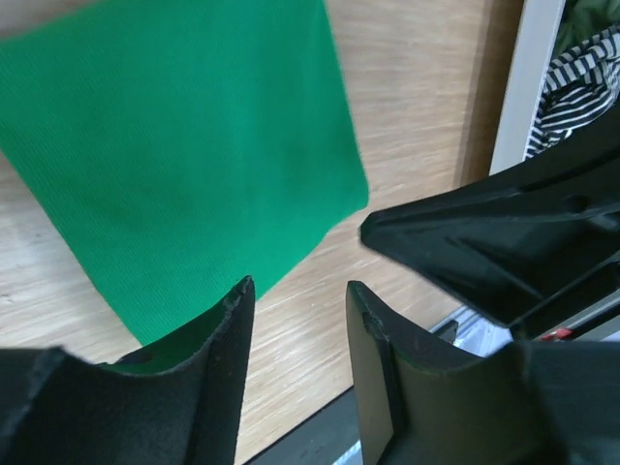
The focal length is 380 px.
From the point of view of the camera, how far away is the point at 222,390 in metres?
0.082

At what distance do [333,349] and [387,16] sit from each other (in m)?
0.314

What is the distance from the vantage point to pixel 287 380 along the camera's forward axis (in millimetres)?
365

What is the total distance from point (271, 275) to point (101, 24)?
15.7 cm

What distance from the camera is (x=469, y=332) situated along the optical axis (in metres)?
0.672

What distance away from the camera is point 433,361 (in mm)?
67

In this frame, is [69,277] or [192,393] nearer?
[192,393]

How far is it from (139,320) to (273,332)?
0.515ft

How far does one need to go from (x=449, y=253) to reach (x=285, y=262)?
0.375ft

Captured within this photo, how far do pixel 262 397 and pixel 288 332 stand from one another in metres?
0.066

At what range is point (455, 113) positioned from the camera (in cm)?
41.1

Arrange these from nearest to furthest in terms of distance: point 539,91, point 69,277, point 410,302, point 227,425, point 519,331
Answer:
1. point 227,425
2. point 519,331
3. point 69,277
4. point 539,91
5. point 410,302

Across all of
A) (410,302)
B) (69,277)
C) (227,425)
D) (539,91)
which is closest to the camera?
(227,425)

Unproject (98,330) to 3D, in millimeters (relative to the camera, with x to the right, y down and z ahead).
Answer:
(-125, 56, 221)

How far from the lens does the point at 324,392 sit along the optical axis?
41.9 cm

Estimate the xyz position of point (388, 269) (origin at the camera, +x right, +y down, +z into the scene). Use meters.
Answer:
(0.087, 0.039, 0.426)

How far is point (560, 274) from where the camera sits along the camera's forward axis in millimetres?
156

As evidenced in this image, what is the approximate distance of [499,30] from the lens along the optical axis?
415 mm

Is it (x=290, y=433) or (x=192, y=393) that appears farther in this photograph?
(x=290, y=433)

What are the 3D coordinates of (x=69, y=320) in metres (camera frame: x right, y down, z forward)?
(-0.133, 0.047, 0.208)

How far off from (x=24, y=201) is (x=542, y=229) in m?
0.230

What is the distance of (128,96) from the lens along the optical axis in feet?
0.529

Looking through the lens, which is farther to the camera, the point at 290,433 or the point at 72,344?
the point at 290,433
